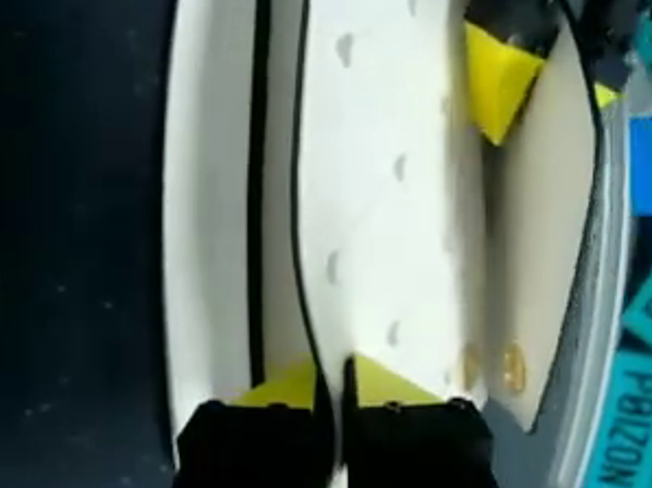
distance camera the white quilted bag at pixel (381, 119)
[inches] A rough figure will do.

About 4 in.

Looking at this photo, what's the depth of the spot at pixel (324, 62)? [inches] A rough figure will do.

About 4 in.

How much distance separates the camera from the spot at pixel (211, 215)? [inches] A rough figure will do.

About 5 in.

